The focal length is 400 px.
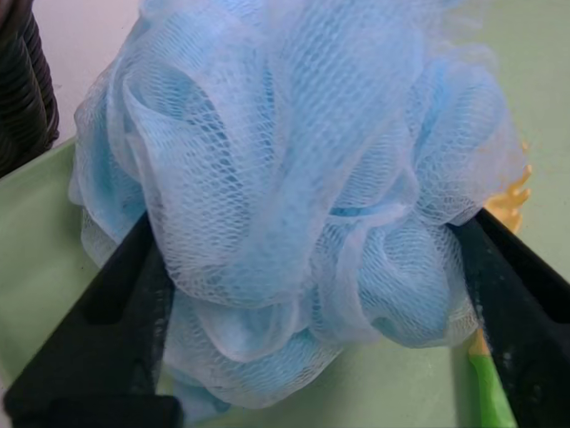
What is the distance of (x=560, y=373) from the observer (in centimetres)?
6.9

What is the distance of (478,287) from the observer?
0.310 ft

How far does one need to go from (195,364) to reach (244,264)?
0.039 m

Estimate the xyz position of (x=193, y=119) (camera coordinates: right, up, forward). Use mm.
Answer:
(-18, 19, 81)

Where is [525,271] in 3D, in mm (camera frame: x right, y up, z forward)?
(52, -12, 87)

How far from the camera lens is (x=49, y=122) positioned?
17.8 cm

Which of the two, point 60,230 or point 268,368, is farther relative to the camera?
point 60,230

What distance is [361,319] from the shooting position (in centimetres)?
9.0

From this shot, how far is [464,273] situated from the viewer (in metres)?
0.101

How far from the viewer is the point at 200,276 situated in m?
0.083

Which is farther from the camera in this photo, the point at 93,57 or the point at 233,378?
the point at 93,57

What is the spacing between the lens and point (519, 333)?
0.261 ft

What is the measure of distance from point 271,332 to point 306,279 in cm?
1.5

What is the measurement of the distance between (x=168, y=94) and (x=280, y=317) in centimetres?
5.3

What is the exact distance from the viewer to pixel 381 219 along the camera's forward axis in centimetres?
8.9

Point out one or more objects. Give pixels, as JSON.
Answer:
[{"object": "blue mesh bath puff", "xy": [288, 145]}]

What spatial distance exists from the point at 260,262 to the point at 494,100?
66 mm

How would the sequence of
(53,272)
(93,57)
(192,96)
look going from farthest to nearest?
(93,57) > (53,272) > (192,96)
